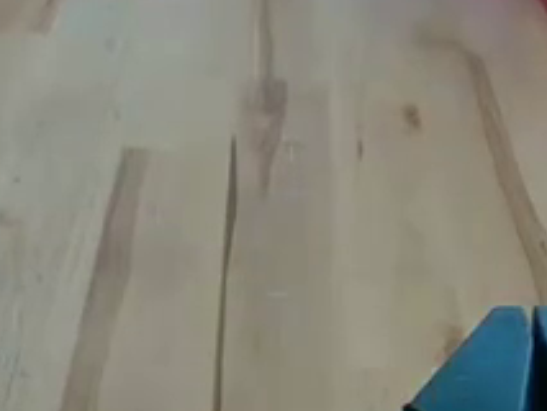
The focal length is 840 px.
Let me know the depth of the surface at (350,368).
28.7 centimetres
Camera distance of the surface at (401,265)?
32.6 centimetres
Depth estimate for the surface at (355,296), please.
31.2 centimetres
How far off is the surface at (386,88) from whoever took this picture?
42.2 centimetres
